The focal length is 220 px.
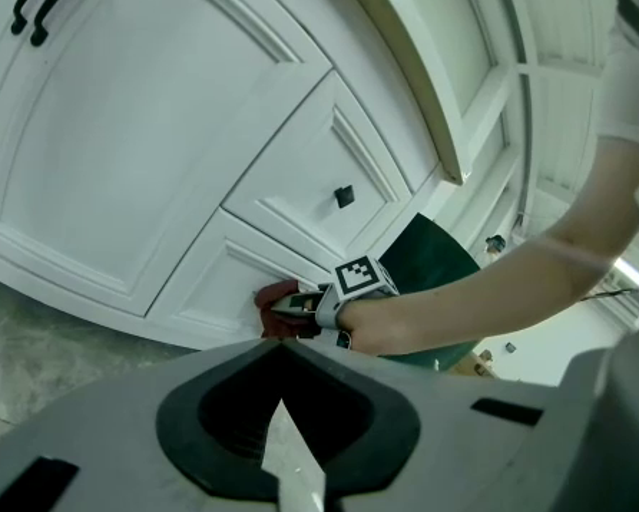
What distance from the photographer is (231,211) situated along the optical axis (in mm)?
247

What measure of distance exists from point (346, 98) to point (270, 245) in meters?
0.225

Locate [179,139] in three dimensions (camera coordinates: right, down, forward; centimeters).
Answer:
(-14.0, -12.0, 17.3)

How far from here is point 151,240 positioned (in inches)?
8.31

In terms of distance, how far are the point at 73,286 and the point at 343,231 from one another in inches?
16.49

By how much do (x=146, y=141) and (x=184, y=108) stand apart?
5.2 centimetres

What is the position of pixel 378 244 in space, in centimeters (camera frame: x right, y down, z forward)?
(12.0, -2.2, 43.9)

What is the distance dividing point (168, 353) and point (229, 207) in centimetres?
42.8

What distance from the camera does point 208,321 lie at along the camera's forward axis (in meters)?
0.334

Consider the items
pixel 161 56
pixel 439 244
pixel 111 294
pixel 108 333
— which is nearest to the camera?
pixel 161 56

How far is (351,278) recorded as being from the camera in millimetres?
302

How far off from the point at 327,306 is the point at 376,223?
0.629 ft

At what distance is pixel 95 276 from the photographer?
18.9 cm

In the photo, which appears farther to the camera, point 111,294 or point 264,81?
point 111,294

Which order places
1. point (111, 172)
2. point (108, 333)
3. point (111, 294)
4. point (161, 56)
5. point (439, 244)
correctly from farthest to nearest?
1. point (439, 244)
2. point (108, 333)
3. point (111, 294)
4. point (111, 172)
5. point (161, 56)

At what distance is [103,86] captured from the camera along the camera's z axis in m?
0.102

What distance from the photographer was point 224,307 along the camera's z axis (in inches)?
13.19

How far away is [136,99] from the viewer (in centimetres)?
12.8

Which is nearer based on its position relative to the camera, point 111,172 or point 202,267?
point 111,172

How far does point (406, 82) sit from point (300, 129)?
194 millimetres

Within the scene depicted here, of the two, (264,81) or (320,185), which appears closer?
(264,81)

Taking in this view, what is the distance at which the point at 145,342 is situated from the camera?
0.387 meters

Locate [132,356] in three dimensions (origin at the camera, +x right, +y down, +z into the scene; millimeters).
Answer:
(-389, 232, 342)
